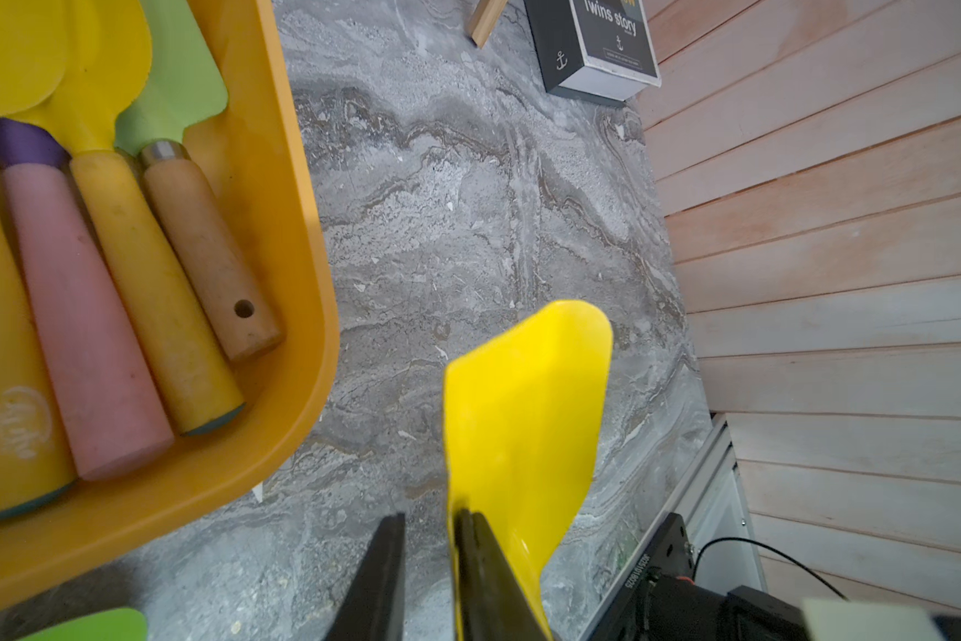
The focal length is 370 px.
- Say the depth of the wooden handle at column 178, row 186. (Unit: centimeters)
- 14.5cm
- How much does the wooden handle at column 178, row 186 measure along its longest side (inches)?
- 3.1in
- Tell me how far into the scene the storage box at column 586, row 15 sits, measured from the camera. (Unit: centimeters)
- 33.5cm
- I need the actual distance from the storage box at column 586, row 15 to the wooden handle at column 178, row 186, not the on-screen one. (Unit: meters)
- 0.369m
